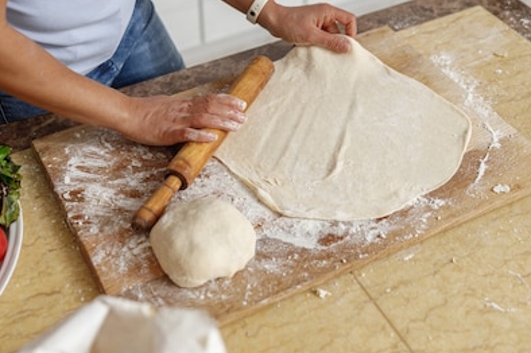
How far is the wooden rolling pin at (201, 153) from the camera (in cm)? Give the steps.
Edge pixels: (270, 60), (135, 230)
True size ≈ 41.9 cm
Size in the image = sqrt((270 - 135)^2 + (230 - 60)^2) = 217 px
Focal length ≈ 650 px
Depth = focal length * true size / size in the image = 650 * 41.9 / 217 = 125.5 cm
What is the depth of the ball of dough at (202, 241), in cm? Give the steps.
Edge pixels: (148, 240), (256, 240)
True size ≈ 18.6 cm
Size in the image = 256 - 148 = 108 px
Depth = focal length * true size / size in the image = 650 * 18.6 / 108 = 111.9 cm
